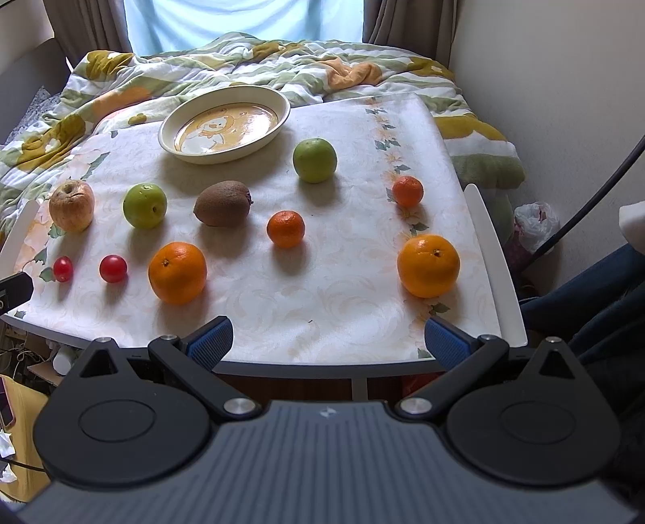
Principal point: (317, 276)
- Where would the tangerine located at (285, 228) be in the camera's coordinate system (x right, y down, z forward)? Give x, y, z in cm.
= -3.8, -1.9, 28.1
- In cm, what is the displacement from the camera's optical center to the large yellow-brown apple? Use the axes x right, y down, z forward.
= -31.2, -6.0, 26.9
